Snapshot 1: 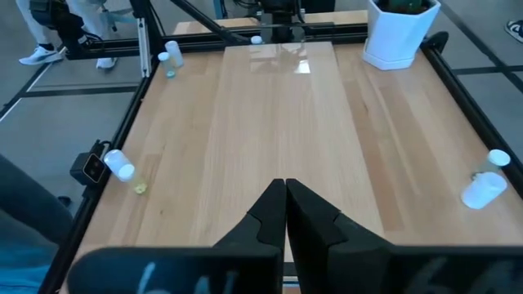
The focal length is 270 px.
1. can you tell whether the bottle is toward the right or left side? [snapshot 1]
left
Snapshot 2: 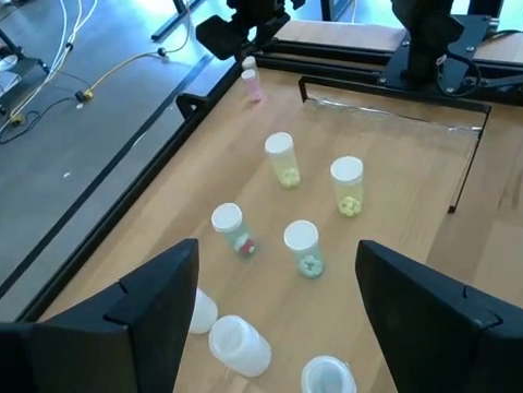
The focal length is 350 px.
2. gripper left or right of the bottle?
left
